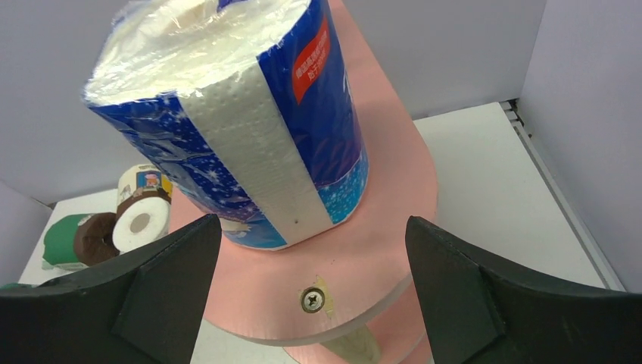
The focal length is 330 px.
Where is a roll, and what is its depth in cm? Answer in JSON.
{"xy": [217, 85], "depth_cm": 10.3}
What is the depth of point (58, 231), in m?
0.64
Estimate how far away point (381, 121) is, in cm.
22.8
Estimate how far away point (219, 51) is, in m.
0.11
